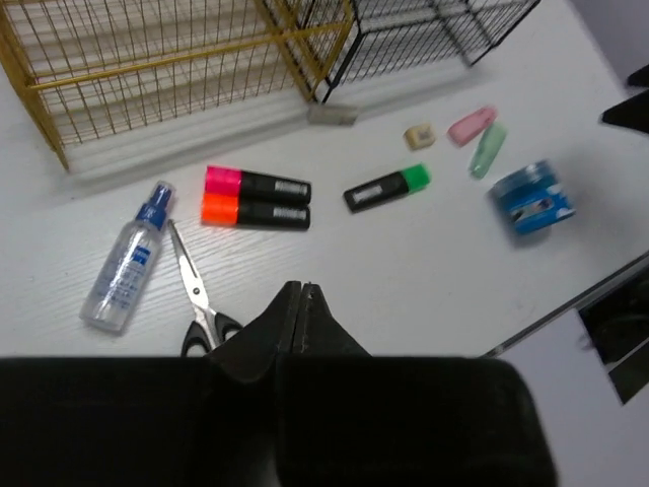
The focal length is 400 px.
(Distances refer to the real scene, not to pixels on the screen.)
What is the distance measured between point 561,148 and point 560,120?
0.157 feet

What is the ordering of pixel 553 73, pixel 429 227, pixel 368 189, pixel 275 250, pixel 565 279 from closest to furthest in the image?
pixel 275 250
pixel 368 189
pixel 429 227
pixel 565 279
pixel 553 73

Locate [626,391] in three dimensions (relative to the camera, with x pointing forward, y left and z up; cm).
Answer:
(47.6, -37.4, -17.4)

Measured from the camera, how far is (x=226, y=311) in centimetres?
36.1

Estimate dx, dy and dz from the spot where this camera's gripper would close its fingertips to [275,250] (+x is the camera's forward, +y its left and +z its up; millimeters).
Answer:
(240, 35, 14)

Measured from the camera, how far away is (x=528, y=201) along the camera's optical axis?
1.453 ft

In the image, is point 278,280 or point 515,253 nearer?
point 278,280

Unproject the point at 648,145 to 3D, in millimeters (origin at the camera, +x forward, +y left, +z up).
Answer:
(617, -520, 159)

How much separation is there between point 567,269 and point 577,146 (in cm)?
19.3

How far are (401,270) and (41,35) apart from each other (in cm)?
42.1

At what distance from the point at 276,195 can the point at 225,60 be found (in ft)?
0.544

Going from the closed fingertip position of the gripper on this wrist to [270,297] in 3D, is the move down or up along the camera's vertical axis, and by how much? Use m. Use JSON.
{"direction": "down", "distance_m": 0.031}

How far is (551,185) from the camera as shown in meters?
0.438

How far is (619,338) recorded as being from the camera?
0.491 metres

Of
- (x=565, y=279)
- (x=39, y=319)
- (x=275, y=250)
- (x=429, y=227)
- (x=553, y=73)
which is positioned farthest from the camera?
(x=553, y=73)

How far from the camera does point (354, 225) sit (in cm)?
42.3

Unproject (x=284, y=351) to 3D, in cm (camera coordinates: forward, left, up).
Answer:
(8.4, 0.7, -2.2)

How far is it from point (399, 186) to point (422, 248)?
73 mm

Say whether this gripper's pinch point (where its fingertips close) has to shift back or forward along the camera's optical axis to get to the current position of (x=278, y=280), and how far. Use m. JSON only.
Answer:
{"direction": "forward", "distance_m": 0.234}

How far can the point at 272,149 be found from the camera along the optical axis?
16.41 inches

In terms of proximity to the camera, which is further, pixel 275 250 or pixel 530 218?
pixel 530 218

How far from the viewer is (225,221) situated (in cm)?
37.1

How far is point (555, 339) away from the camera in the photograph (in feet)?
1.515

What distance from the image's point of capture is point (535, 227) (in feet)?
1.445

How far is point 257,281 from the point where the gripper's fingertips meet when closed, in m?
0.233

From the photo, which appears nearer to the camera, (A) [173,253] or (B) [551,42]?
(A) [173,253]

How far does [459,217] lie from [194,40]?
35.5cm
